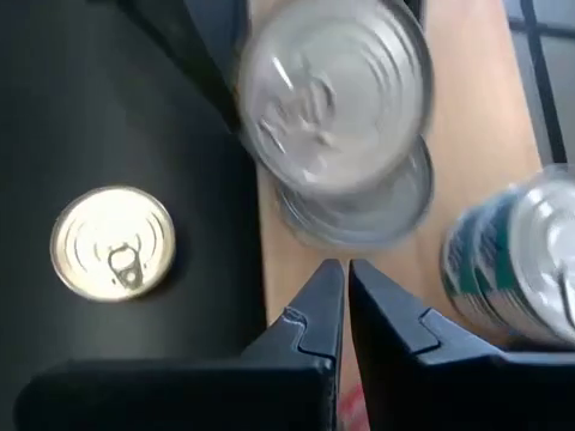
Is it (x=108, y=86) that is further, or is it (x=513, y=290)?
(x=108, y=86)

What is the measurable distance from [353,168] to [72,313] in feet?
0.926

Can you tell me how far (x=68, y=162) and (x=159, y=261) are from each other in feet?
0.447

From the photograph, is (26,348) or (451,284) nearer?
(451,284)

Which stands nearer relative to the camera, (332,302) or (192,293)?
(332,302)

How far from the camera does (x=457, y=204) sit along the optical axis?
0.250m

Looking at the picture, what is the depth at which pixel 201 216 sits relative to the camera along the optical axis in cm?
36.5

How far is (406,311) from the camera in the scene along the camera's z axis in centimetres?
7.2

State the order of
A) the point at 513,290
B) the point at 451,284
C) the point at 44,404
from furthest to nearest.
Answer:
1. the point at 451,284
2. the point at 513,290
3. the point at 44,404

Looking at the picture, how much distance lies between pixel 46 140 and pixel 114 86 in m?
0.078

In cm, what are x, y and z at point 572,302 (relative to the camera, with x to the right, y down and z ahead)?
(13.8, 4.2, 17.7)

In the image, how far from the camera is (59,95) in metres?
0.371

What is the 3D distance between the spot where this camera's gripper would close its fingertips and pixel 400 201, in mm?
95

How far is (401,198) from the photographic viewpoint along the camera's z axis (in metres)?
0.191

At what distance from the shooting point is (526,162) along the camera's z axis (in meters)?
0.268

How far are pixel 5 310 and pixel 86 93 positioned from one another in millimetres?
200

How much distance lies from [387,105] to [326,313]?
11.2 cm

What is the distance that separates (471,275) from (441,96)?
0.138 meters

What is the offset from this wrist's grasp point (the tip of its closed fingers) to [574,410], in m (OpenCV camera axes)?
(0.008, -0.001, -0.074)

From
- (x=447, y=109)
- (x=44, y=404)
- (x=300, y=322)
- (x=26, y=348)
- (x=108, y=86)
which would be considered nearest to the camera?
(x=44, y=404)

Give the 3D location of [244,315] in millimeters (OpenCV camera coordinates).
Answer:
(-37, 89, 349)

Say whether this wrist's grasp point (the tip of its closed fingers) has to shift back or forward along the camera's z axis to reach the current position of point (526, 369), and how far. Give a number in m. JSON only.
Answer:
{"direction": "back", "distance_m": 0.075}

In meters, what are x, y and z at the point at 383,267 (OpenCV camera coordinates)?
(0.058, 0.031, 0.229)

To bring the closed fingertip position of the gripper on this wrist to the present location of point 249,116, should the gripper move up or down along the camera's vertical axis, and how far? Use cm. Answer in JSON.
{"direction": "up", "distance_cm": 5.7}

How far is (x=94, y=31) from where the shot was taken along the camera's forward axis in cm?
39.3

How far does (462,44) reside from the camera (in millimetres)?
283

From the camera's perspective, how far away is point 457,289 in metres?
0.213
